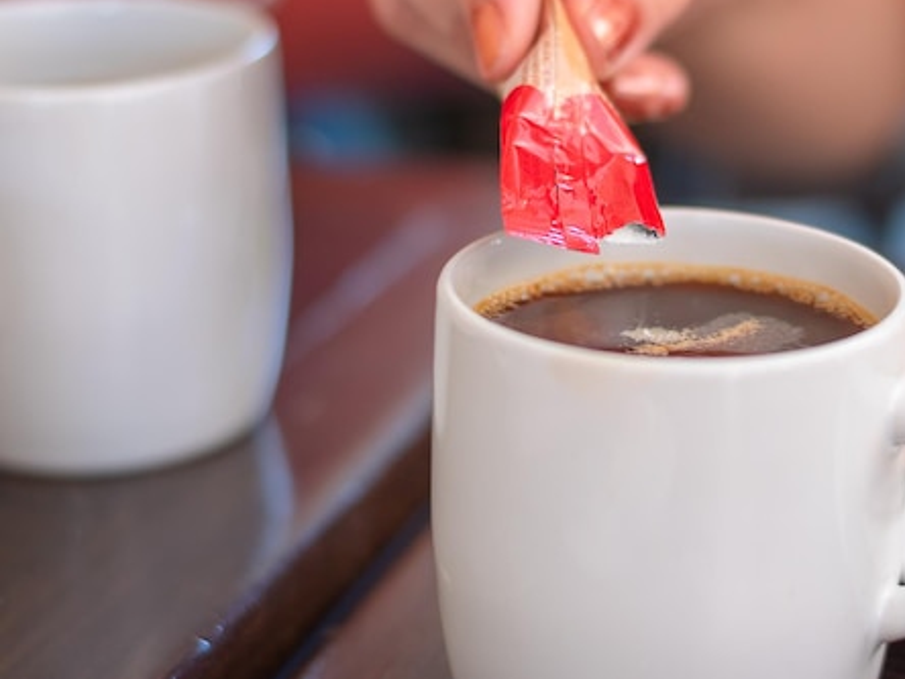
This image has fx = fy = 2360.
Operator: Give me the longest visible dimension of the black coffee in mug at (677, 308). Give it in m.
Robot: I'd say 0.070m.
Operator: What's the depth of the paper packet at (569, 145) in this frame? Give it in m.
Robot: Looks like 0.421m.
